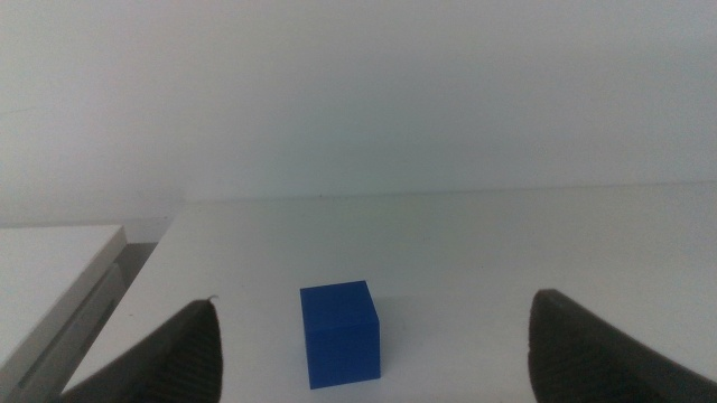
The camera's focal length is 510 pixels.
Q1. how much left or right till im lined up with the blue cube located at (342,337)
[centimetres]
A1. 1.4 centimetres to the left

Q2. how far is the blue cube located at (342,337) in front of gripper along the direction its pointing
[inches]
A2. roughly 6.9 inches

